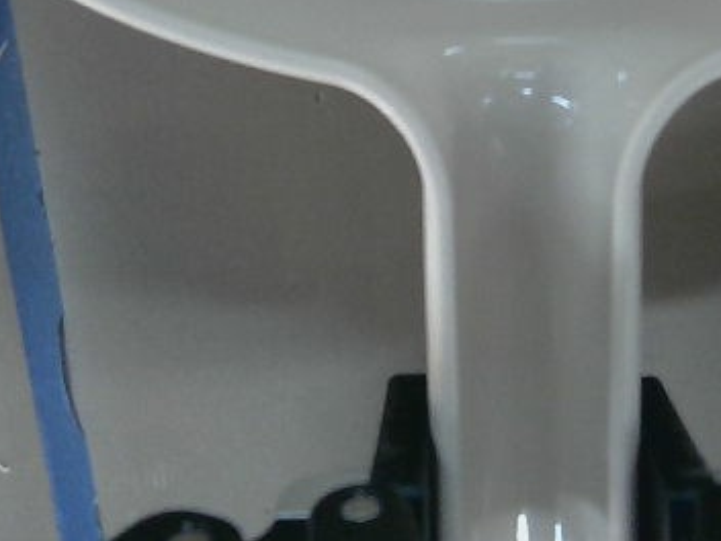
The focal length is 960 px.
Input: Where along the depth axis is the point at [261, 365], counting from the camera (m)?
Output: 0.212m
Input: Where along the depth axis is the point at [535, 117], counting from the camera (m)?
Output: 0.141m
Input: Where along the depth axis is the point at [181, 189], counting from the camera (m)?
Output: 0.204m
